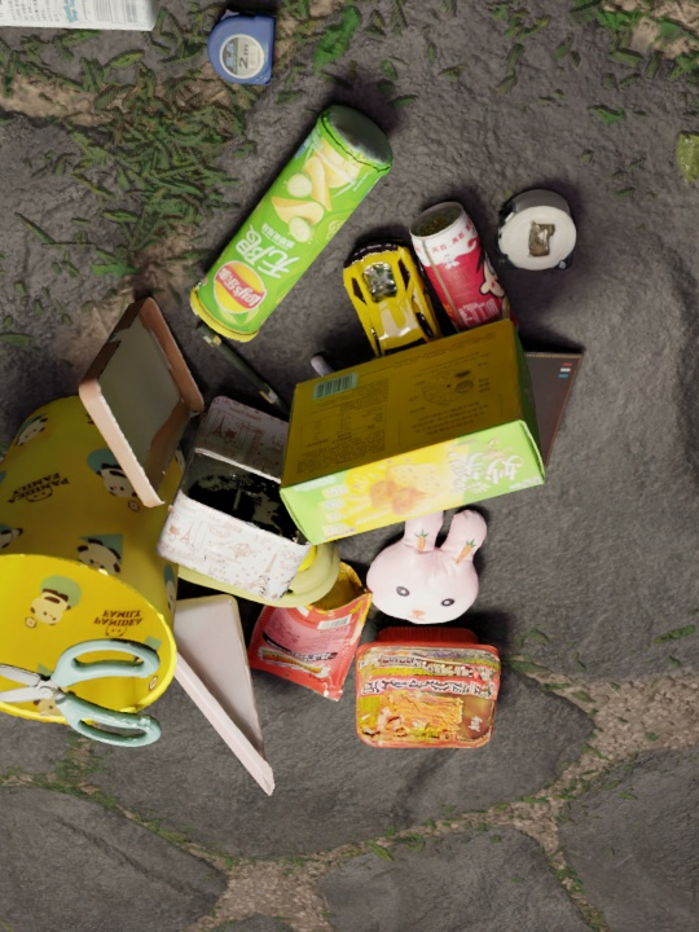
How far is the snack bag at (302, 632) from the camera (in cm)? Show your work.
Edge pixels: (341, 561), (300, 685)
Real span across the line of sight ≈ 15.0 cm
Span in the image = √((341 − 300)² + (685 − 561)²) = 131 px
Focal length ≈ 1190 px
Depth = focal length × real span / span in the image = 1190 × 15.0 / 131 = 136.3 cm
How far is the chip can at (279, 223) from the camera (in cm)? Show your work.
Edge pixels: (370, 118), (214, 332)
Real span across the line of sight ≈ 22.5 cm
Span in the image = √((370 − 214)² + (332 − 118)²) = 265 px
Depth = focal length × real span / span in the image = 1190 × 22.5 / 265 = 101.0 cm
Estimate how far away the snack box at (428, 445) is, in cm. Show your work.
Edge pixels: (282, 474), (532, 405)
Real span across the line of sight ≈ 22.1 cm
Span in the image = √((532 − 282)² + (474 − 405)²) = 259 px
Depth = focal length × real span / span in the image = 1190 × 22.1 / 259 = 101.5 cm
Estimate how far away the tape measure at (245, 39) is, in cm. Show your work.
Edge pixels: (232, 5), (232, 83)
Real span across the line of sight ≈ 6.2 cm
Span in the image = 83 − 5 = 78 px
Depth = focal length × real span / span in the image = 1190 × 6.2 / 78 = 94.6 cm
